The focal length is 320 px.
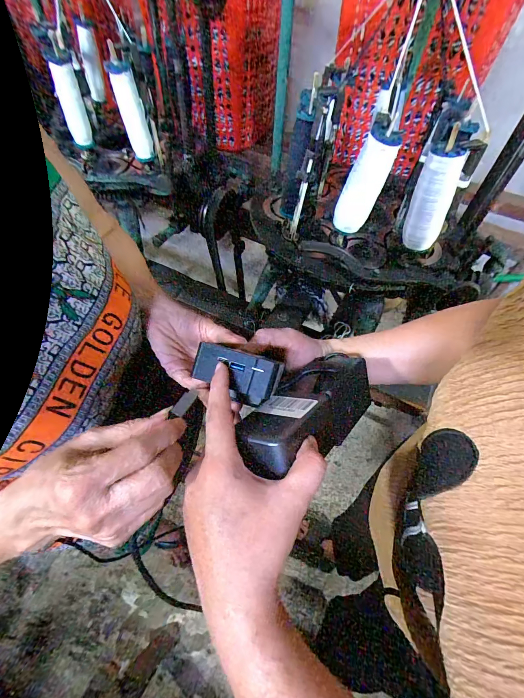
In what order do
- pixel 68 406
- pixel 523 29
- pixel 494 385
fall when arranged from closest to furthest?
1. pixel 494 385
2. pixel 68 406
3. pixel 523 29

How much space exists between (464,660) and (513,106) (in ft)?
5.194

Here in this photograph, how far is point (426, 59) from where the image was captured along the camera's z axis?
0.638 meters

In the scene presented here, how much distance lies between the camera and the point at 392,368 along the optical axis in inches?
14.42

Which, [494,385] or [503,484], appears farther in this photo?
[494,385]

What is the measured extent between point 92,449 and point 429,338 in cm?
34.6

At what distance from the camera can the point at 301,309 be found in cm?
75.5

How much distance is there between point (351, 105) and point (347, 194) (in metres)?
0.398

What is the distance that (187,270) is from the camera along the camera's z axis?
169.9 centimetres

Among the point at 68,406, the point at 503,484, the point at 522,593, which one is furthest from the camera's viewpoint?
the point at 68,406

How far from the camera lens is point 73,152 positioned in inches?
25.99

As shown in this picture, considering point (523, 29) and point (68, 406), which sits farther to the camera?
point (523, 29)

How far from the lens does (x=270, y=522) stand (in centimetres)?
19.6

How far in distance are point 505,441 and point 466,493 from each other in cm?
4.3

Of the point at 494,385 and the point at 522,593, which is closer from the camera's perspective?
the point at 522,593

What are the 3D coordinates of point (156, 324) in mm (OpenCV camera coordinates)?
(-111, -25, 338)

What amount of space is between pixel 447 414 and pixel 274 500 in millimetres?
144

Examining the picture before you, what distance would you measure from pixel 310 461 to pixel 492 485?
0.372ft

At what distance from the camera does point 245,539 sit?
0.190 meters

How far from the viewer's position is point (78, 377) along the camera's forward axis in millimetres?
267

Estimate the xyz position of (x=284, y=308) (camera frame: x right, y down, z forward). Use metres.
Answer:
(0.053, -0.093, 0.752)

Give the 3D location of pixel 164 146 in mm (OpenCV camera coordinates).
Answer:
(-199, -416, 671)

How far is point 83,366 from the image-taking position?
10.68 inches
